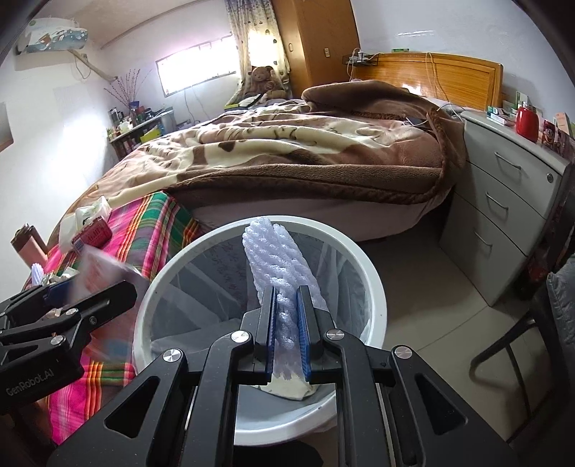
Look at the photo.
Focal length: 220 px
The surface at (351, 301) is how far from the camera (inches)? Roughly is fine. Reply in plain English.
Looking through the camera, the surface at (351, 301) is about 9 inches away.
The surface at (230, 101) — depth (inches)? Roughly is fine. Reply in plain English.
Relative to the camera, the surface at (230, 101) sits at a depth of 80 inches.
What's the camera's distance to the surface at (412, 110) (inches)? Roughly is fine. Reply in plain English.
The picture puts the surface at (412, 110) at a depth of 25 inches.
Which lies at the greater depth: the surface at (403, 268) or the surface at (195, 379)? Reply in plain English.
Of the two, the surface at (403, 268) and the surface at (195, 379), the farther is the surface at (403, 268).
